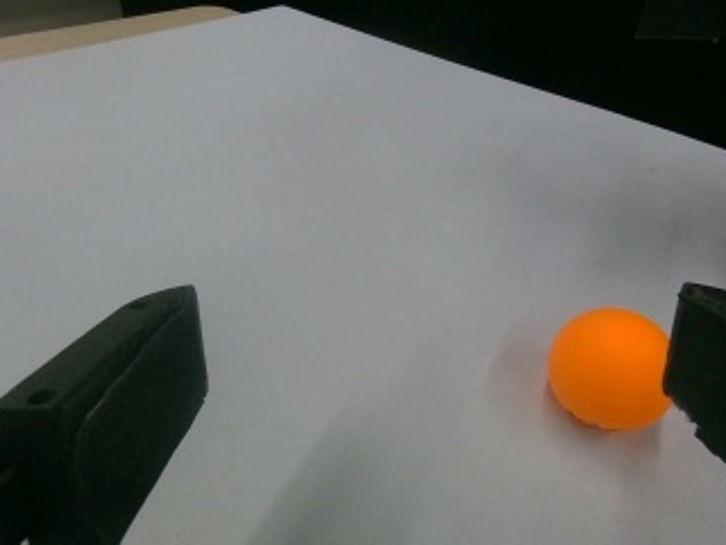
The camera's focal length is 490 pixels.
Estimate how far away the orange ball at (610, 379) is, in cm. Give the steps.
True size ≈ 3.7 cm
Opposite edges: (610, 309), (610, 428)
Size in pixels = 428 - 309 = 119 px
Depth = focal length × true size / size in pixels = 490 × 3.7 / 119 = 15.2 cm
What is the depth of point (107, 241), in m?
0.203
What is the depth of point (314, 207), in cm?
24.3
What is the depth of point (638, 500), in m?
0.153
